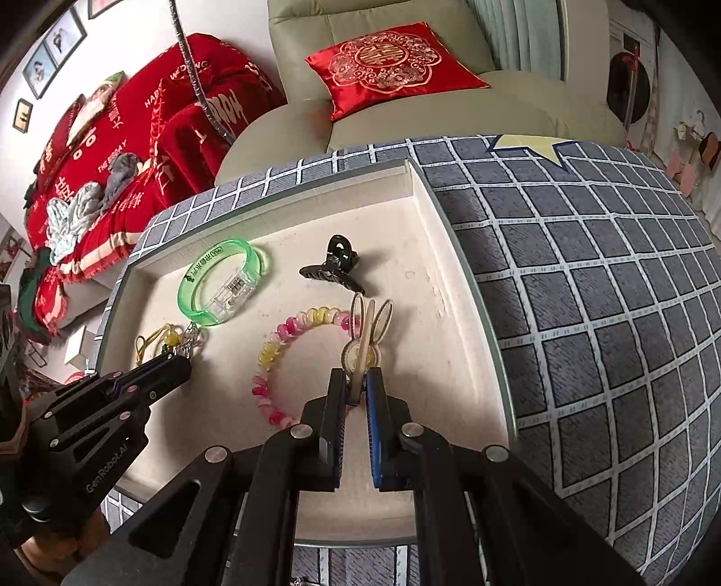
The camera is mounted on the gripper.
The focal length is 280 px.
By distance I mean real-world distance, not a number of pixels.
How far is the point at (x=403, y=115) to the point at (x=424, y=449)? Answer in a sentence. The segment joining the point at (x=403, y=115) and the point at (x=424, y=449) has a length of 59.6cm.
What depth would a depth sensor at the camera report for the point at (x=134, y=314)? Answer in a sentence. The distance from the camera to the point at (x=134, y=314) comes out to 21.7cm.
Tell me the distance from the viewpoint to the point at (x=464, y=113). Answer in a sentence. The point at (x=464, y=113) is at a depth of 41.3cm.
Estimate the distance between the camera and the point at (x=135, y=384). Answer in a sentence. By my estimate, the point at (x=135, y=384) is 12.1cm from the camera.
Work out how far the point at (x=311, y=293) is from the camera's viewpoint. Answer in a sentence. The depth at the point at (x=311, y=293) is 17.3cm.
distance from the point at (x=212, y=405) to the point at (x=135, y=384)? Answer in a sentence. The point at (x=212, y=405) and the point at (x=135, y=384) sit about 5.2cm from each other.
